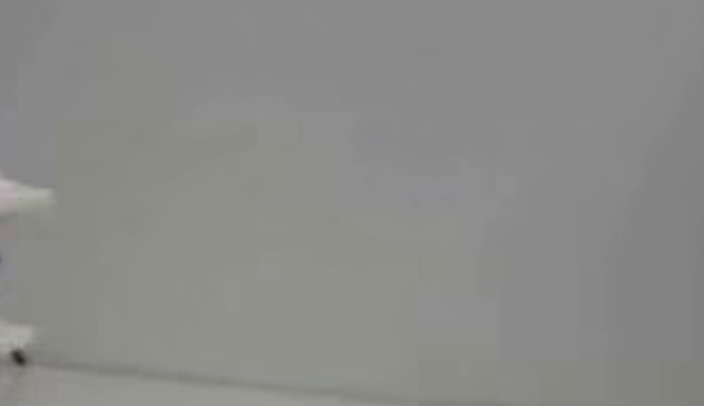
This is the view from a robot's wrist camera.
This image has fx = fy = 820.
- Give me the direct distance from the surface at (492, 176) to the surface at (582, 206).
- ~7.3cm
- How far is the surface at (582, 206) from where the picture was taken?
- ~62.2cm
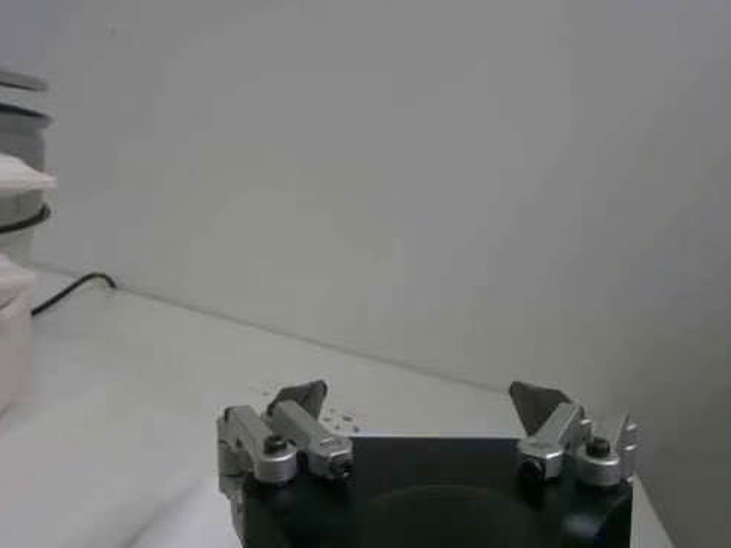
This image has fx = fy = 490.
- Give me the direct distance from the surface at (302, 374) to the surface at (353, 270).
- ~14.1cm
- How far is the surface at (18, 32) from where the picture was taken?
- ~66.3cm
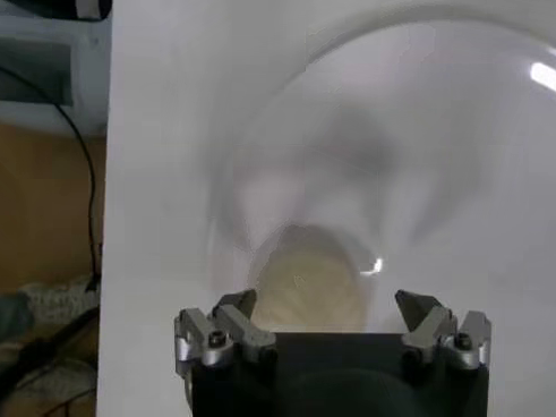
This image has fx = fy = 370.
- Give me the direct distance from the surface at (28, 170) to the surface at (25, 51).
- ~37.3cm
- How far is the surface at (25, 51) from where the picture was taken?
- ~77.9cm
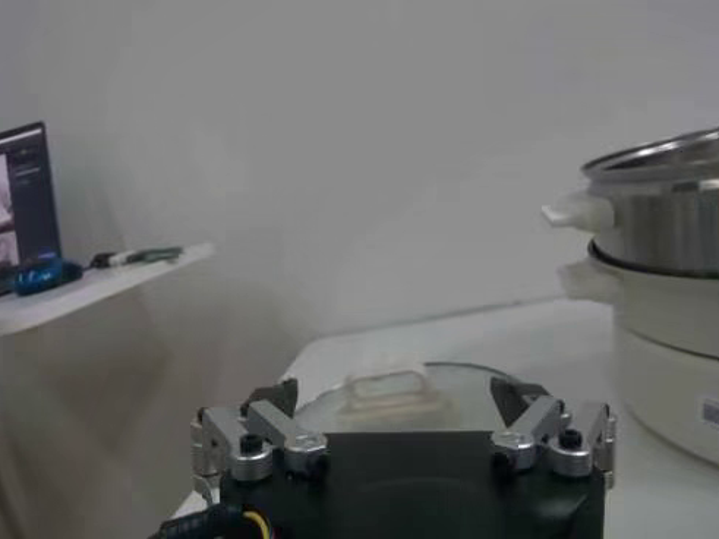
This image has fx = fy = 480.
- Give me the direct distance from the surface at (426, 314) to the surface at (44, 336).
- ~75.9cm
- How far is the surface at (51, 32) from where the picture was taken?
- ~81.8cm
